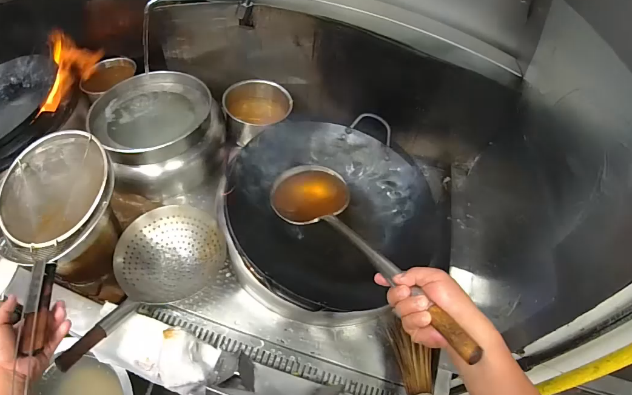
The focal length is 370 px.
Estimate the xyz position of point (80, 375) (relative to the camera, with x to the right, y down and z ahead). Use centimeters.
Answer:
(-57.3, 42.2, 70.2)

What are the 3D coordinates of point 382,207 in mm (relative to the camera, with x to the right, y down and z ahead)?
(148, 19, 821)

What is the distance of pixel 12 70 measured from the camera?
0.843 meters

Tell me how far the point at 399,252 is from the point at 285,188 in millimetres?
281

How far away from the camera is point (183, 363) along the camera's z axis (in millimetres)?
532

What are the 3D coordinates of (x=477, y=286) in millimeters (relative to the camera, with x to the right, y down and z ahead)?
(362, 176, 755)

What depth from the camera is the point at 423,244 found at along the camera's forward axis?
804 mm

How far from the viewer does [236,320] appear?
2.334 ft

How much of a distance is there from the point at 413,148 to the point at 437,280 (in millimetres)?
625

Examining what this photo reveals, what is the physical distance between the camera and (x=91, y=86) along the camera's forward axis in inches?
36.22

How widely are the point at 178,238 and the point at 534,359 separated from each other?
744mm

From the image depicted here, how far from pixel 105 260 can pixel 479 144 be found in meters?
0.925

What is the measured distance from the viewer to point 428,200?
82.5 cm

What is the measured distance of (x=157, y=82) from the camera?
88.1cm

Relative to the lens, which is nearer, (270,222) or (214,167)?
(270,222)

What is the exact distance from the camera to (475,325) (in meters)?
0.381

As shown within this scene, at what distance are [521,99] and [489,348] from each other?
625mm

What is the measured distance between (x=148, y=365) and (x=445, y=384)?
566mm

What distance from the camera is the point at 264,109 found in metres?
0.982
